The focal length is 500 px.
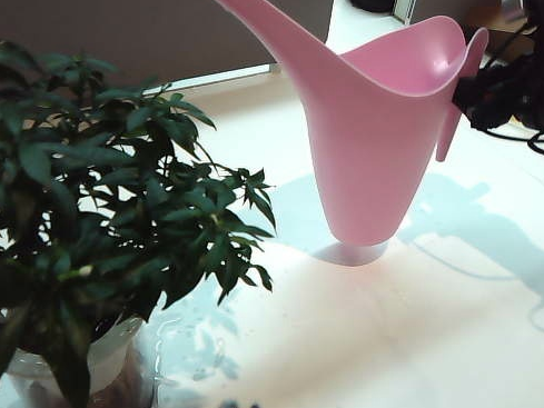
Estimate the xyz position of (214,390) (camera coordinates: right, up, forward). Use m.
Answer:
(-0.053, -0.173, 0.464)

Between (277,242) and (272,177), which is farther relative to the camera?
(272,177)

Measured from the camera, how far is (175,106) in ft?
0.897

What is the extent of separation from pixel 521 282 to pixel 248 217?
33.8 centimetres

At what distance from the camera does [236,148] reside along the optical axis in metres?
0.750

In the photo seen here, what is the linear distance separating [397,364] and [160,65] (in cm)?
56.4

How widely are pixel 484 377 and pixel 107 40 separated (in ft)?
2.109

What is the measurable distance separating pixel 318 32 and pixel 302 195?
14.85 inches

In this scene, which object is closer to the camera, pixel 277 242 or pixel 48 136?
pixel 48 136

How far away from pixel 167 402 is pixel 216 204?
283mm

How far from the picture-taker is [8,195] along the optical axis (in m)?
0.195

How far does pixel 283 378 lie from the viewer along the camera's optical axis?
478 millimetres

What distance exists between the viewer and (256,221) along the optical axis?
2.085 feet

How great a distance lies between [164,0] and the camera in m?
0.734

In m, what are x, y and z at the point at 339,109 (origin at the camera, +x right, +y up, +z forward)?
(0.058, 0.080, 0.430)

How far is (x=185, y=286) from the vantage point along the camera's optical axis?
0.734ft

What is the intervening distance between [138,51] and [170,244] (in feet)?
1.998

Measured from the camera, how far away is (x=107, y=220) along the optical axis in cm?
24.4

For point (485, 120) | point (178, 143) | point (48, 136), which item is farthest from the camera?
point (485, 120)

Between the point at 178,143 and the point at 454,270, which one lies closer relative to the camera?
the point at 178,143

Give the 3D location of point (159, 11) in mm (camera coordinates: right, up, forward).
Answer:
(-160, 275, 742)

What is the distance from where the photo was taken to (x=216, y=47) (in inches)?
32.46

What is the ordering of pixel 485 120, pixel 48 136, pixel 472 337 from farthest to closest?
pixel 472 337, pixel 485 120, pixel 48 136
